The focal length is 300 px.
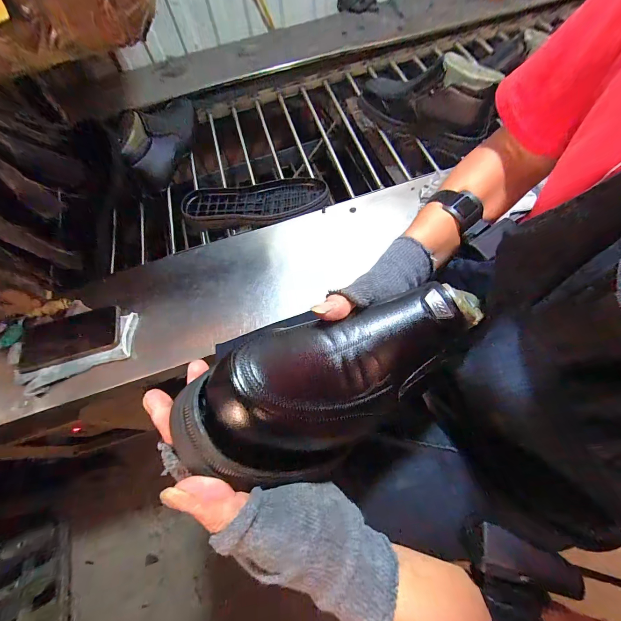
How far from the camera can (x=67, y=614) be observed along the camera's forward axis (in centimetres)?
84.6

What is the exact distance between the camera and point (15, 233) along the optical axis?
0.496 metres

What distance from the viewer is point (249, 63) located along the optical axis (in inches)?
31.56

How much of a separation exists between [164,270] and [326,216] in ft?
1.048

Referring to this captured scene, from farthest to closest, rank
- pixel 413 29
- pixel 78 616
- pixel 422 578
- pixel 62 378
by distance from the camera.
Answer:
1. pixel 78 616
2. pixel 413 29
3. pixel 62 378
4. pixel 422 578

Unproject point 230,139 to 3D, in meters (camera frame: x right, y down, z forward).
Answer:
(-0.226, -0.485, 0.839)

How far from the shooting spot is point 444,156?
2.062 ft

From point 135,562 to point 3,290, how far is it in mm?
1029

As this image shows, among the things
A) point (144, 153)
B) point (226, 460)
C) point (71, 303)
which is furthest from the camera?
point (144, 153)

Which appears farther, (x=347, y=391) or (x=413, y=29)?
(x=413, y=29)

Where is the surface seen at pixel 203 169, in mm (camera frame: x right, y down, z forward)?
(-327, -432, 905)

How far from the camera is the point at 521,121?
0.304 meters

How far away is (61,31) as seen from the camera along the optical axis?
251mm

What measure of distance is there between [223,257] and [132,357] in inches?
8.84

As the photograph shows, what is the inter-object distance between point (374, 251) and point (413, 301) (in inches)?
12.32

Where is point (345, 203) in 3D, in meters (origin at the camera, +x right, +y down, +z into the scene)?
(0.067, -0.206, 0.570)

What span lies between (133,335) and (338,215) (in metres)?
0.419

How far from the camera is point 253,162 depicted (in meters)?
0.948

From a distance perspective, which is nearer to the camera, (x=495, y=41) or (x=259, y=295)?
(x=259, y=295)

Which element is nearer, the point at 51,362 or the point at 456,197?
the point at 456,197

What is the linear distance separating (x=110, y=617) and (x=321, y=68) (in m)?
1.688

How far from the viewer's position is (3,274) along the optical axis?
0.462 meters

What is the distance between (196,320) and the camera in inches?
19.75
